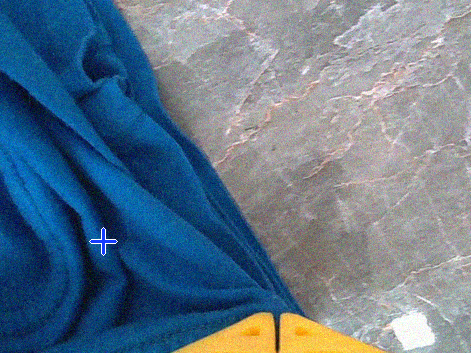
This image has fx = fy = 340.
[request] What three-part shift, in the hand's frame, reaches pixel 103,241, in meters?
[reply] 0.063 m left / 0.008 m up / 0.033 m forward.
